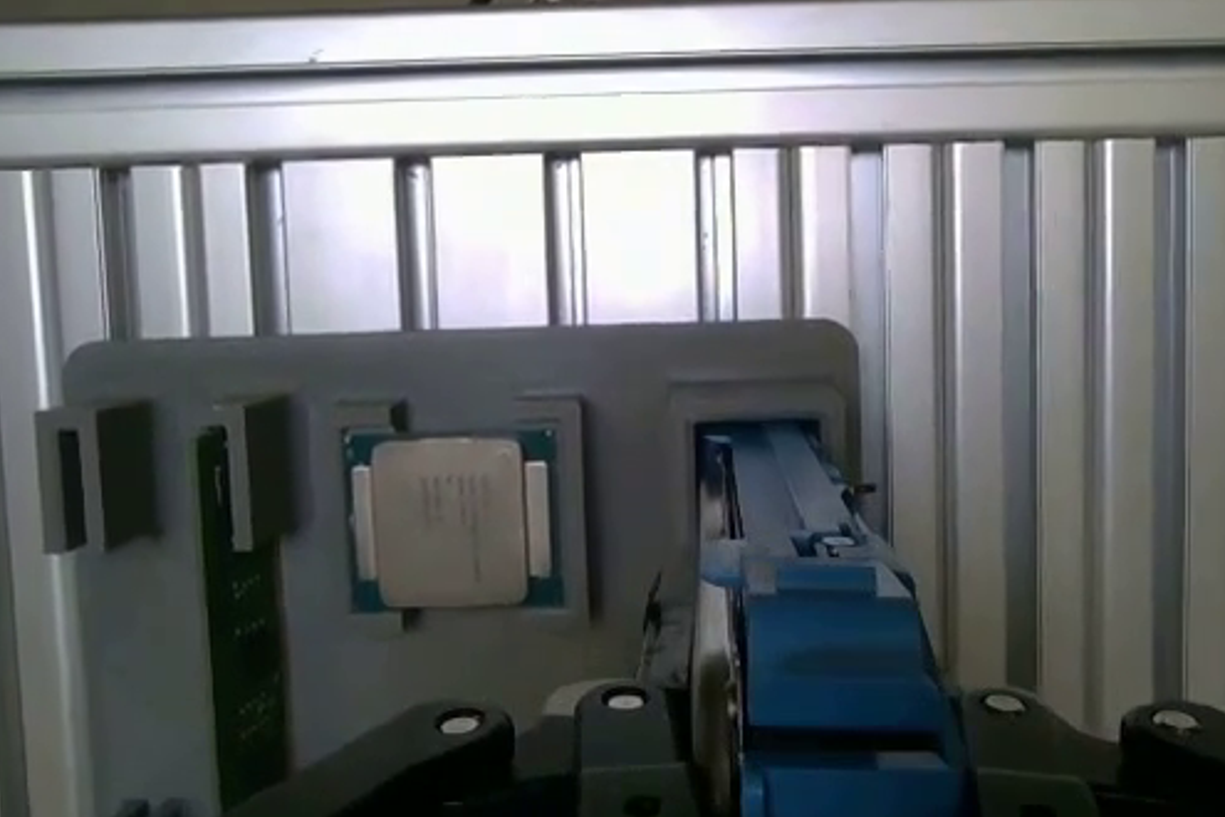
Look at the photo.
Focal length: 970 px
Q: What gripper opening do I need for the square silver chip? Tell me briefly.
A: To fit around the square silver chip, the fingers should spread 3.8 cm.
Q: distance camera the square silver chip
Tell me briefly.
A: The square silver chip lies at roughly 23.9 cm from the camera.
